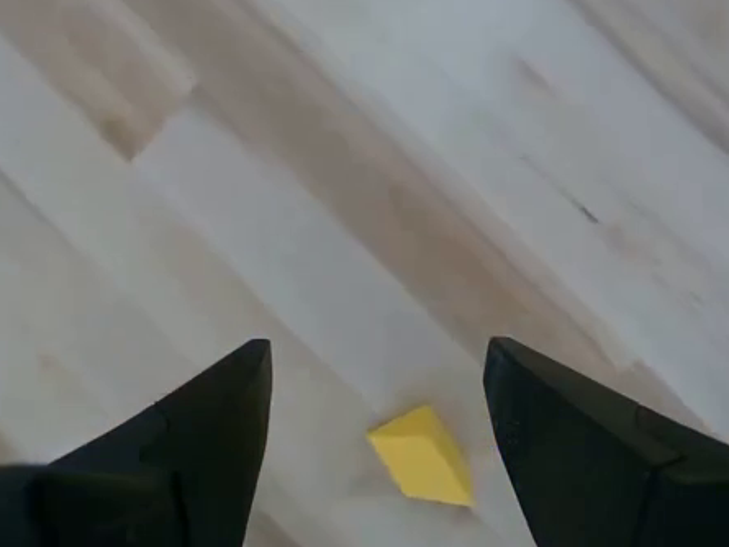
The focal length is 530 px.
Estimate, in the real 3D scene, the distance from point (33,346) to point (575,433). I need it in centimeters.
23.7

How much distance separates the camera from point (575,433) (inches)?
3.0

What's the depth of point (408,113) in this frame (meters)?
0.202

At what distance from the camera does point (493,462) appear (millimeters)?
216

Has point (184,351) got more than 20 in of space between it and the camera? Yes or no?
no

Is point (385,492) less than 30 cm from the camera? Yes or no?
yes

